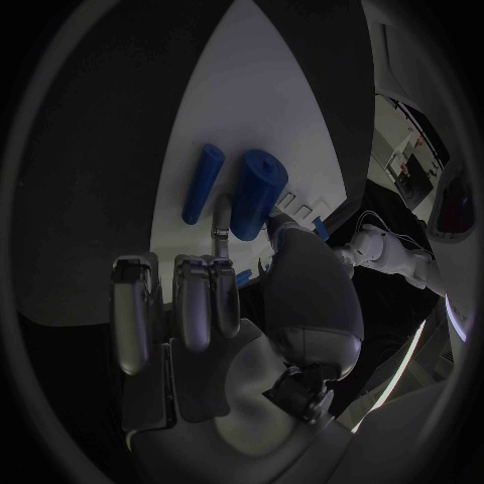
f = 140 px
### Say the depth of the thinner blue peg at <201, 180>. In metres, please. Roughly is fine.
0.08

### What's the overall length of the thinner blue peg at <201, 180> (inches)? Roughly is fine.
2

